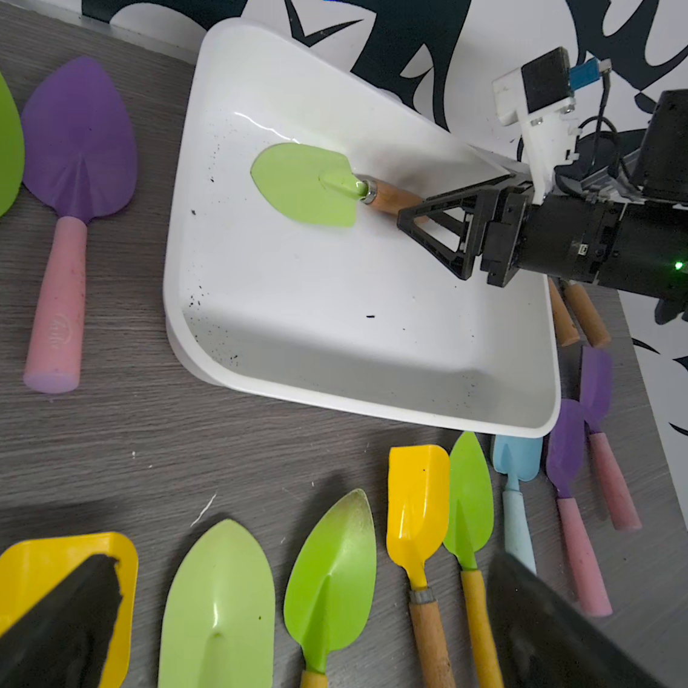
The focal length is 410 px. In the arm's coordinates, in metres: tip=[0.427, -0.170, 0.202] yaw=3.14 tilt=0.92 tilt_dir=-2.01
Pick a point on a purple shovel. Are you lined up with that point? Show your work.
Purple shovel: pixel (77, 125)
Going straight down, the gripper lands at: (149, 531)
Error right in the image ≈ -0.075 m
Error up in the image ≈ 0.240 m
Image right, in the arm's axes = (cos(yaw), sin(yaw)) = (cos(3.14), sin(3.14)) = (-1.000, 0.002)
Image up, in the arm's axes = (-sin(yaw), cos(yaw)) = (-0.002, -1.000)
Move = error right × image right + error up × image up = -0.075 × (-1.000, 0.002) + 0.240 × (-0.002, -1.000) = (0.075, -0.240) m
Goal = tip + move = (0.427, -0.170) + (0.075, -0.240) = (0.502, -0.410) m
Distance to move = √(0.075² + (-0.240)²) = 0.251 m
Lined up (within 0.02 m)? 0.251 ≥ 0.02, so no
